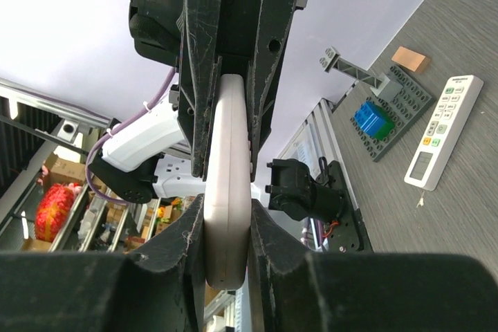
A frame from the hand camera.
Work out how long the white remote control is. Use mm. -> 147 mm
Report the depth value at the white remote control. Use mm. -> 363 mm
